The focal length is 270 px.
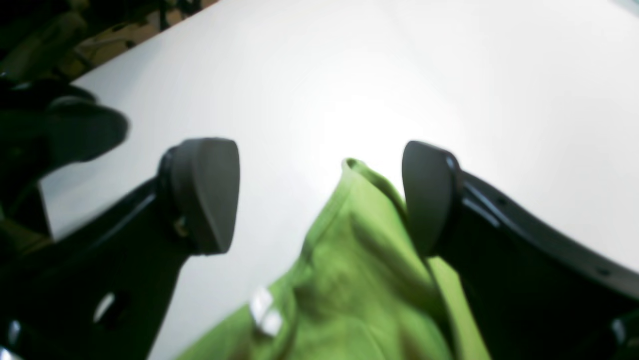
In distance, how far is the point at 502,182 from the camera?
7.96 inches

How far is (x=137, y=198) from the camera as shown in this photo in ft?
0.222

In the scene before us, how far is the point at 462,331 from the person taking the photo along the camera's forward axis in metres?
0.154

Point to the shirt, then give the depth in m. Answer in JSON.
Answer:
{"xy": [350, 260], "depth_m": 0.190}

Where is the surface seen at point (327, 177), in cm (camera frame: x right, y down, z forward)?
(0.6, -0.3, 23.1)

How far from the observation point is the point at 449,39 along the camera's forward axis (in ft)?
1.022

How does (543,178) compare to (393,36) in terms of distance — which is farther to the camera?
(393,36)

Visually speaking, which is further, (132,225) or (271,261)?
(271,261)

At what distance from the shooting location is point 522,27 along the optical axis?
301 mm

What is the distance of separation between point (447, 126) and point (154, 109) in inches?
12.98

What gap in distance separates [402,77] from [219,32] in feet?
0.985

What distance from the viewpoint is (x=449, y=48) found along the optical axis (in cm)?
30.2

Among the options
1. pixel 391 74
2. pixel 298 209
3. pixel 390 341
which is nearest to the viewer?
pixel 390 341

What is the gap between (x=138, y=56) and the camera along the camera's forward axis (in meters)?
0.422

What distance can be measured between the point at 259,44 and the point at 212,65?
2.74 inches

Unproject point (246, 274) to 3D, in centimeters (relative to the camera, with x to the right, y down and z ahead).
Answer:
(-5.3, 6.7, 19.5)

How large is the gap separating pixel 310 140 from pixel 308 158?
2.2 centimetres

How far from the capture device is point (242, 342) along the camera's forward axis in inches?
6.74
